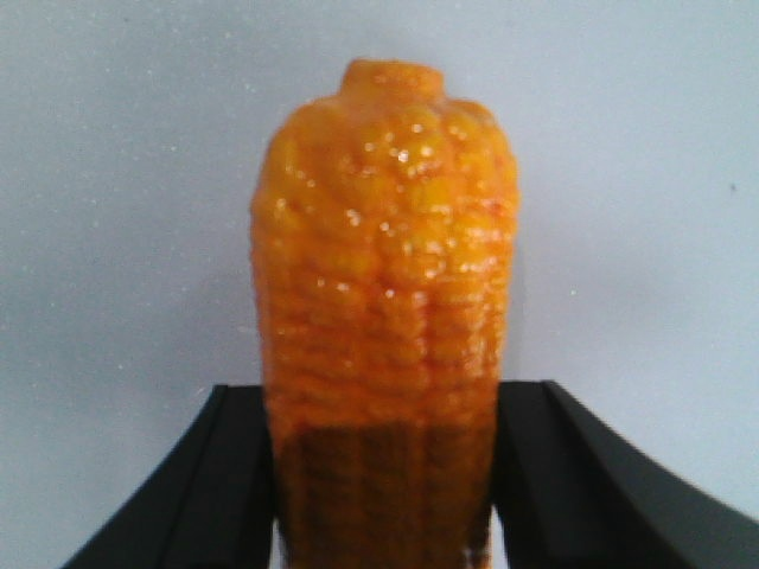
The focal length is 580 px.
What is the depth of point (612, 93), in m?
0.13
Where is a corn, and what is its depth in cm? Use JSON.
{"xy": [383, 208], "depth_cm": 8.1}
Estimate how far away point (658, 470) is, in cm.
7.9
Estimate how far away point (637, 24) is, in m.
0.12
